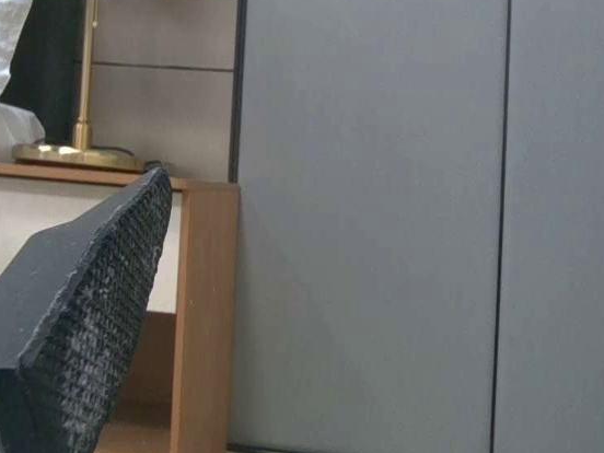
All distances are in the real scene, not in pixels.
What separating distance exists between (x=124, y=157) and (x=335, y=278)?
1.444 feet

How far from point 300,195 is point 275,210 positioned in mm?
58

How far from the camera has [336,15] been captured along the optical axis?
1.07 metres

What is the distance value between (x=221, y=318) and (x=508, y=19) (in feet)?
2.34

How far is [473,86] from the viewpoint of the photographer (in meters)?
1.02

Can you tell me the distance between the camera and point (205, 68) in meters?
1.12

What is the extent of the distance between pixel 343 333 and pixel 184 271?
0.37 m

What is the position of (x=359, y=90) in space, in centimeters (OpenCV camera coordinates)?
(11.9, -20.8, 106.3)

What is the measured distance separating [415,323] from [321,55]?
45.0 centimetres

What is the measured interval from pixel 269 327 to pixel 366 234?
245mm

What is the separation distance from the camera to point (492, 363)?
3.388 feet

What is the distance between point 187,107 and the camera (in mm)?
1134

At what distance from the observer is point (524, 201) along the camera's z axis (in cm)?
100.7

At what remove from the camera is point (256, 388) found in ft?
3.69

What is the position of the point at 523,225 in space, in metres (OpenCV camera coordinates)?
(0.436, 0.000, 1.010)

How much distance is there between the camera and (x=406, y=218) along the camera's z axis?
3.459ft

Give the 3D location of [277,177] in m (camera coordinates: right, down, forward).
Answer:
(-0.048, -0.077, 1.102)

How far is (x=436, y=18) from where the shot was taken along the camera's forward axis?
1027mm
